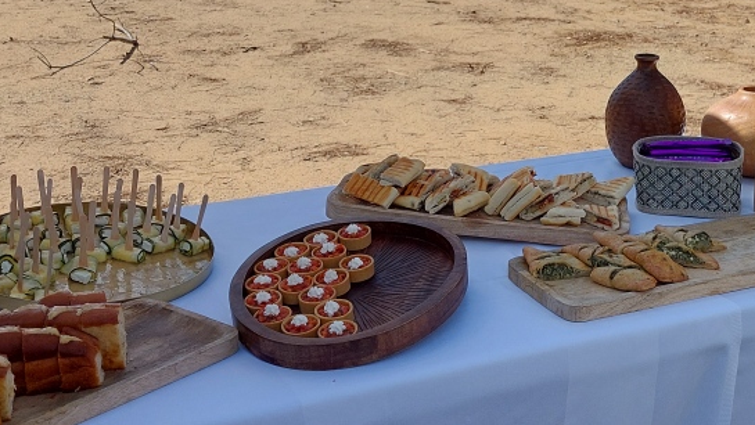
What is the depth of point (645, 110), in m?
2.324
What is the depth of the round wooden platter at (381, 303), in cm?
165.3
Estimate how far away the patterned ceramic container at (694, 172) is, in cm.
213.3
